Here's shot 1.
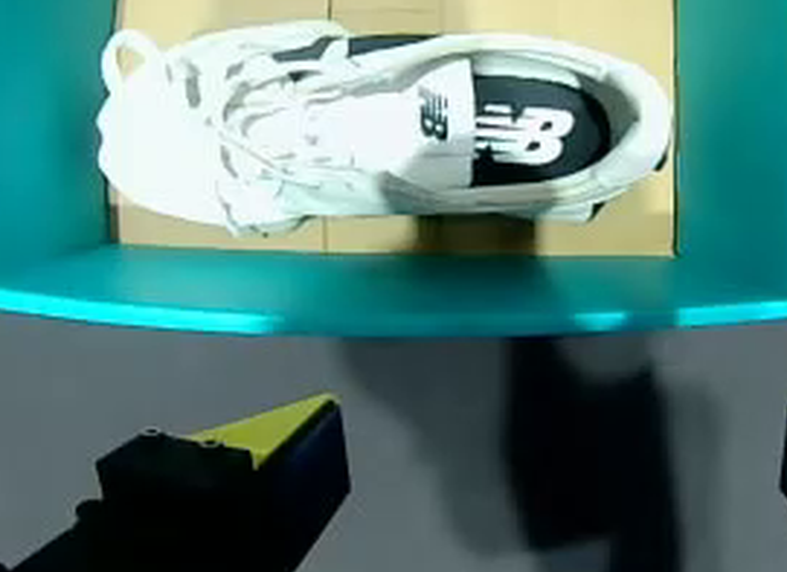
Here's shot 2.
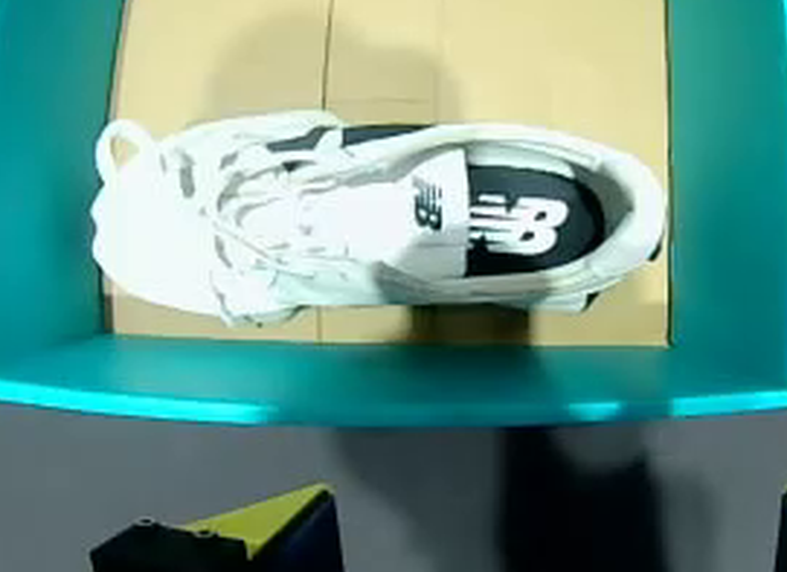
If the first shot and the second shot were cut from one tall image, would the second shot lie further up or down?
up

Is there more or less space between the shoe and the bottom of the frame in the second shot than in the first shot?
less

